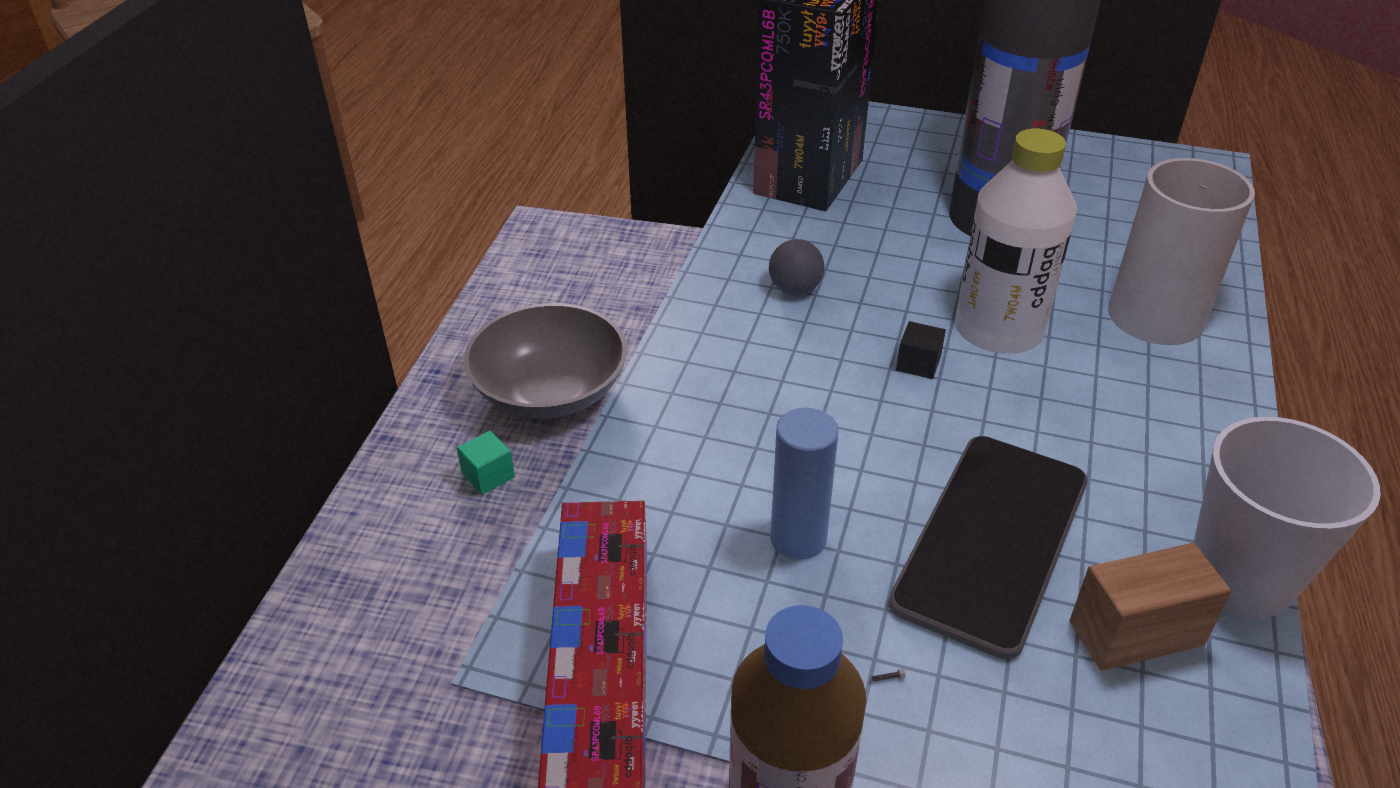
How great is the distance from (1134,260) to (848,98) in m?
0.249

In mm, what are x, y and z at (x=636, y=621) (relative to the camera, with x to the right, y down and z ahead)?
(-31, 111, 547)

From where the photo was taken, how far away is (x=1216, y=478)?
0.560m

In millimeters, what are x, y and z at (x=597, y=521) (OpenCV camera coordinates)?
(-55, 68, 596)

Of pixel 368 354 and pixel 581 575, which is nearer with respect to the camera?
pixel 581 575

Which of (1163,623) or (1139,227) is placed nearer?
(1163,623)

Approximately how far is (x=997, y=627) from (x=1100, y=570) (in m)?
0.060

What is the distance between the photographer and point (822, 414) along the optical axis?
586mm

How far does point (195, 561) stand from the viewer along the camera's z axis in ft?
2.652

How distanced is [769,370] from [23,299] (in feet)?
1.444

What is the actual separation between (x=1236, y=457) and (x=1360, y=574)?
1405 millimetres

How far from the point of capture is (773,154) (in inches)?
34.55

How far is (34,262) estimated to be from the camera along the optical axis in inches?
24.38

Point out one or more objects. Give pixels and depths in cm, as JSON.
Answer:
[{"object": "block", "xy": [920, 350], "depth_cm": 72.6}, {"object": "cube", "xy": [486, 462], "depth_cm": 65.3}]

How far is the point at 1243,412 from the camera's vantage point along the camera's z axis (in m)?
0.713

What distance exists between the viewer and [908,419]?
0.710 m

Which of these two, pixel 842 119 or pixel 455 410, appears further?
pixel 842 119

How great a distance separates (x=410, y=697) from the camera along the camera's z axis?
562 millimetres
